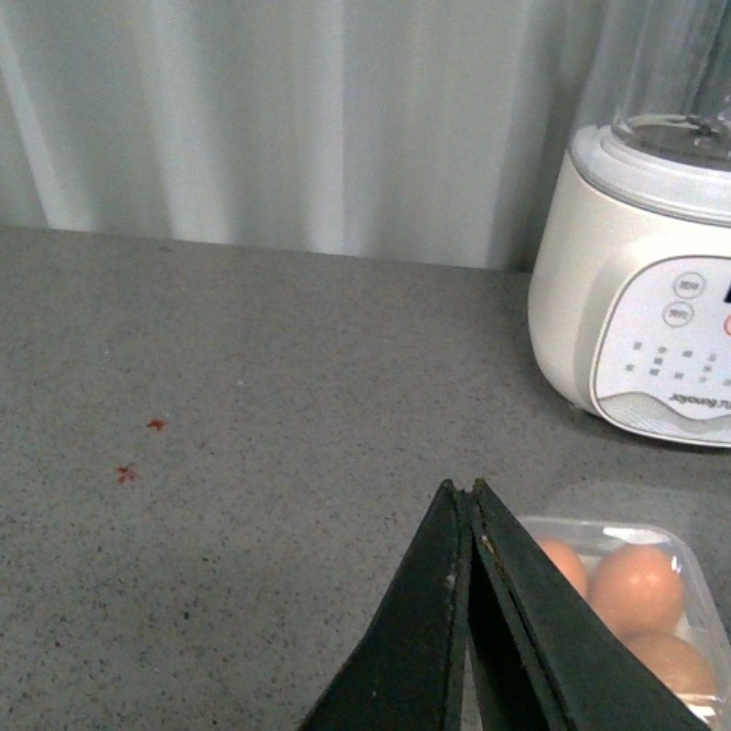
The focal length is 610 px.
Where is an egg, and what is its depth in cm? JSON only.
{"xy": [635, 594], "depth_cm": 27.1}
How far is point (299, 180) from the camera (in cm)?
61.3
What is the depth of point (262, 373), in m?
0.476
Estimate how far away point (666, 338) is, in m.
0.368
